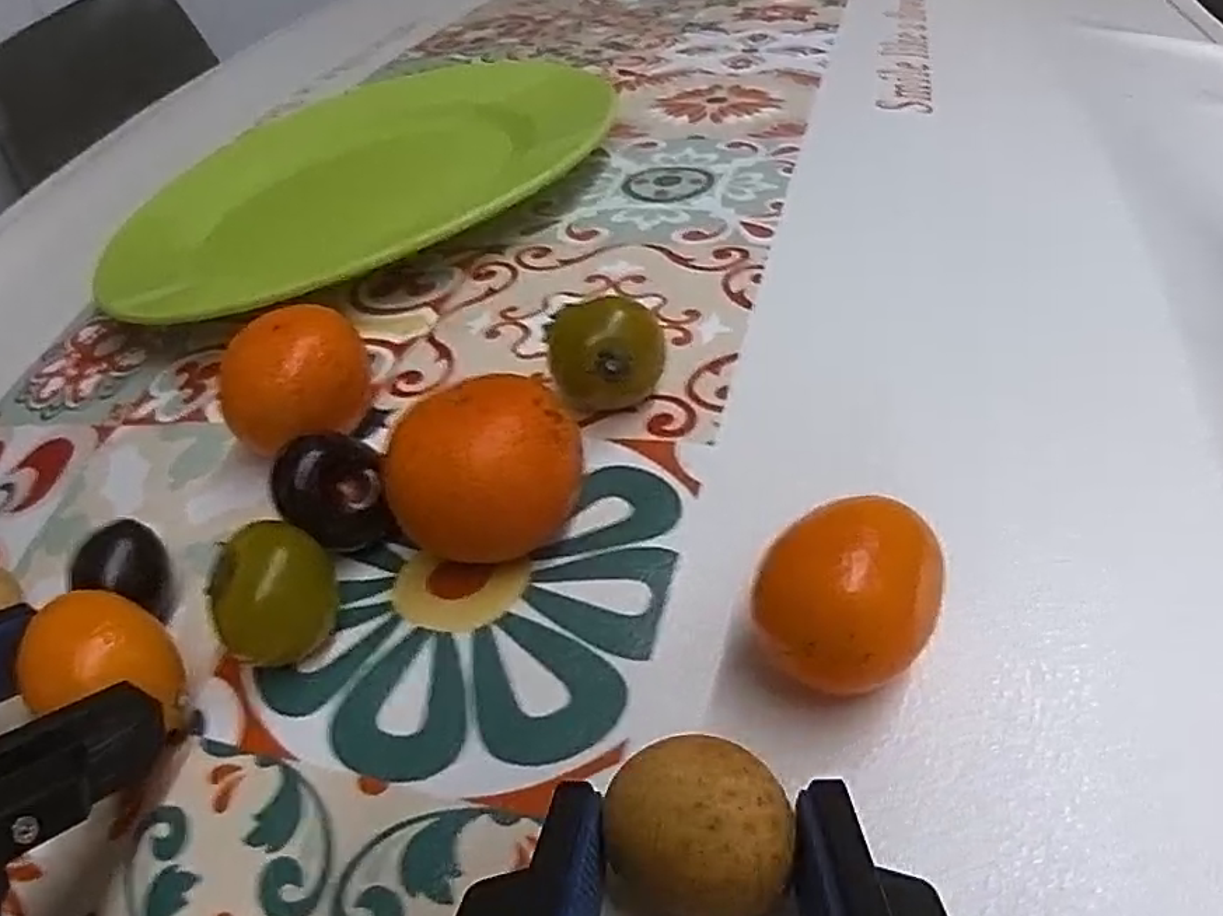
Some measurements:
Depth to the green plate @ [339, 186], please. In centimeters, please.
approx. 30.8 centimeters
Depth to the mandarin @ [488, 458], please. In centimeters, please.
approx. 15.0 centimeters
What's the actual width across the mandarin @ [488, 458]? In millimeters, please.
approx. 38 millimeters
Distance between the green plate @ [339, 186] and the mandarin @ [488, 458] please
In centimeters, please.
approx. 23.8 centimeters
